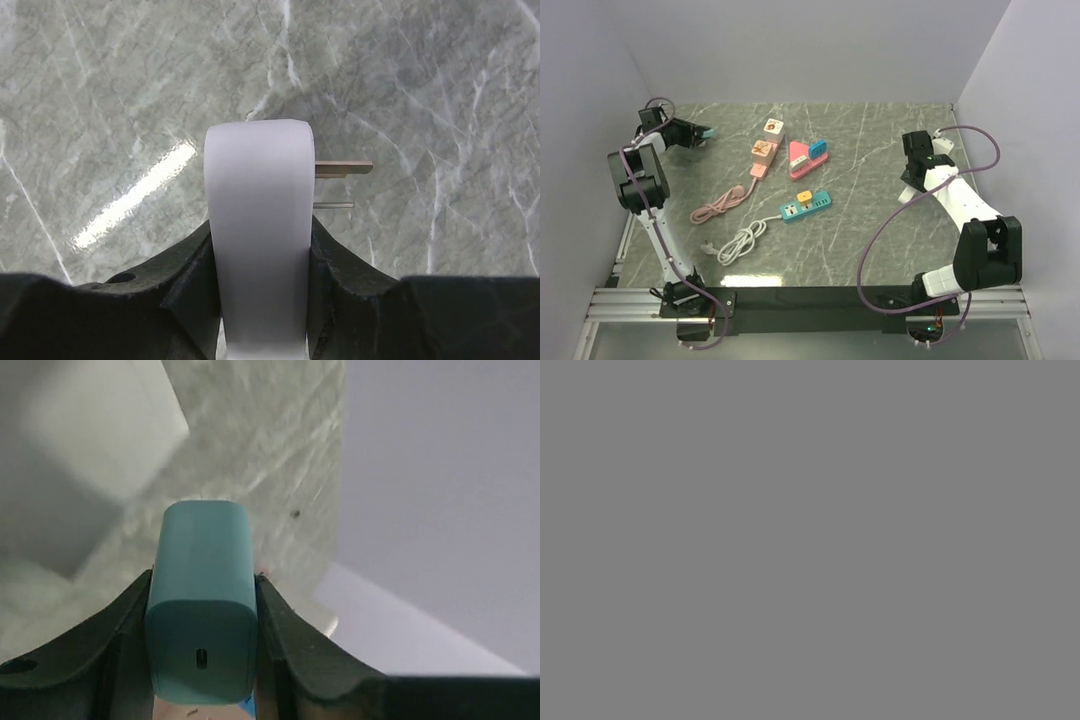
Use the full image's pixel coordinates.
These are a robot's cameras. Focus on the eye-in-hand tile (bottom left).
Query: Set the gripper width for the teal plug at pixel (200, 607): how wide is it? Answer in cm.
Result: 2.6 cm.
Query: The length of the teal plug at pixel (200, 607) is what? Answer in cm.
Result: 5.9 cm.
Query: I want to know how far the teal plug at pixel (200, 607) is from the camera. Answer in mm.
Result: 111 mm.
